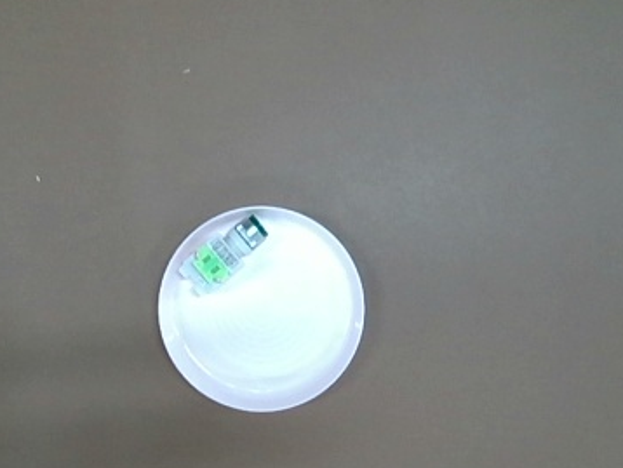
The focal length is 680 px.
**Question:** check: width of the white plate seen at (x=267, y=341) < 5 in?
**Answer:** no

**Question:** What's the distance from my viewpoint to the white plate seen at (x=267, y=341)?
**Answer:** roughly 61.9 cm

